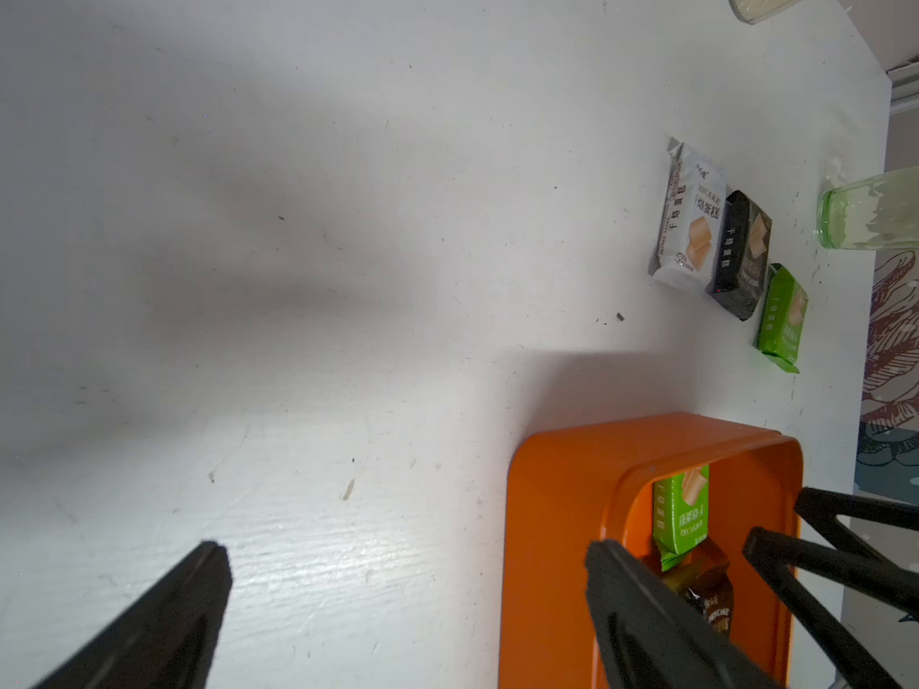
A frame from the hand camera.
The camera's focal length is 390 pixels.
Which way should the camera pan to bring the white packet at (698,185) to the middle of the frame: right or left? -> Right.
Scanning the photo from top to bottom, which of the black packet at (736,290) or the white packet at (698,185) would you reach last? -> The black packet.
